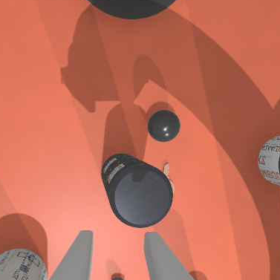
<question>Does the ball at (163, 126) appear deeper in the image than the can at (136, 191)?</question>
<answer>yes</answer>
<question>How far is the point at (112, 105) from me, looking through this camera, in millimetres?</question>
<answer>roughly 338 millimetres</answer>
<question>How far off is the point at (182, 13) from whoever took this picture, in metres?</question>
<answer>roughly 0.354 metres</answer>
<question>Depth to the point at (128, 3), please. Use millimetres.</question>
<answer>roughly 329 millimetres</answer>
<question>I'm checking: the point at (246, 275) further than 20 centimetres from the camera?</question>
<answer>yes</answer>
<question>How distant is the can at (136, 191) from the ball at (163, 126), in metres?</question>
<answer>roughly 0.120 metres</answer>
